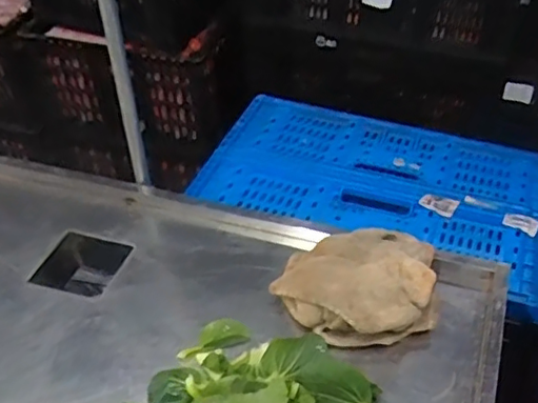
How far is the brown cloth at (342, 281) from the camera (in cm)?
80.5
